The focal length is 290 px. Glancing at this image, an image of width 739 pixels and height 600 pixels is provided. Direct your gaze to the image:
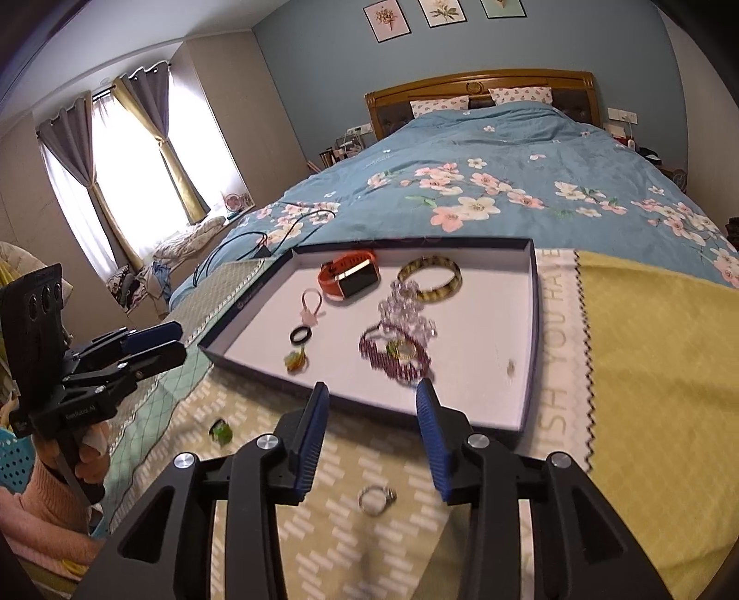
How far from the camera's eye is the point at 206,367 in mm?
283

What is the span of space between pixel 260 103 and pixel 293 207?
2.055m

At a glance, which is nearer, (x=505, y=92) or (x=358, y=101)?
(x=505, y=92)

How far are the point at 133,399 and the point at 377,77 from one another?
8.502ft

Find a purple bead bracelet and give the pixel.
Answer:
[395, 353]

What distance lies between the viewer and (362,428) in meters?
0.180

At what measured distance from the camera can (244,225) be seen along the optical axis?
41.28 inches

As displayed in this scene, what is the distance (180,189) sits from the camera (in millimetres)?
1912

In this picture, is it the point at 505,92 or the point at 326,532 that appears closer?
the point at 326,532

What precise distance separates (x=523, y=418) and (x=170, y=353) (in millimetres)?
220

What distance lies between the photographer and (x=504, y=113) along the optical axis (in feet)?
4.126

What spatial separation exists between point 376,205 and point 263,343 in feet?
1.433

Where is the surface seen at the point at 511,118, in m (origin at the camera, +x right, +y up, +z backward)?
(0.838, 1.197, -1.214)

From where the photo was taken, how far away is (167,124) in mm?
1559

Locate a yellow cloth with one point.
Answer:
(647,369)

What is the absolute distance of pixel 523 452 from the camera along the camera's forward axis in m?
0.133

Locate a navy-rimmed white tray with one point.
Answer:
(530, 323)

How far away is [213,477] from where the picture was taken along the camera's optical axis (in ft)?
0.213

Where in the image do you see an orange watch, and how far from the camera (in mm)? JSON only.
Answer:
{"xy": [349, 276], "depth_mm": 279}

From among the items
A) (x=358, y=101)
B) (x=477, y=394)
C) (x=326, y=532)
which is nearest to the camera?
(x=326, y=532)

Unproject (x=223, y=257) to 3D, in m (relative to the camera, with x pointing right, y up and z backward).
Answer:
(-0.504, 0.213, -0.861)

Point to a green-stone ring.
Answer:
(295, 363)

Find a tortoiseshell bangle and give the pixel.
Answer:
(432, 276)
